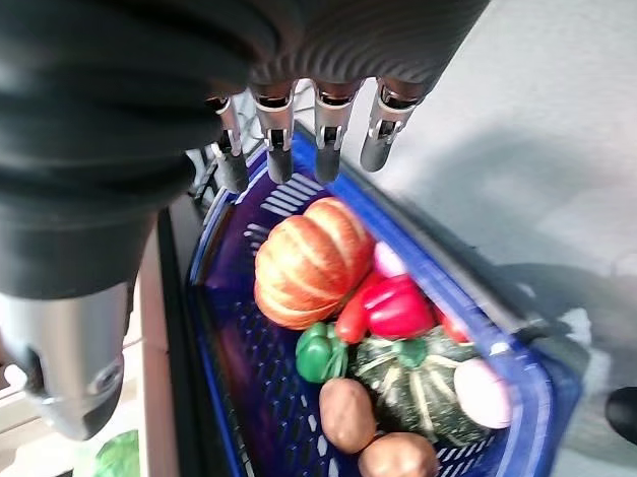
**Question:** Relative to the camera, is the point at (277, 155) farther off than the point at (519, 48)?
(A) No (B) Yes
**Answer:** A

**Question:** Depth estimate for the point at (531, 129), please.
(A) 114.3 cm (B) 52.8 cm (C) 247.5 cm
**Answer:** B

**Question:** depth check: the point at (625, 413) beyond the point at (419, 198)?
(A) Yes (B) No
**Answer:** B

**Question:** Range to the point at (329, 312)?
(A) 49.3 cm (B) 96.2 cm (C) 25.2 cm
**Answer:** A

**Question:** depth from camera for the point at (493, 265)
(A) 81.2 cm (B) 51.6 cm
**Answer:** B

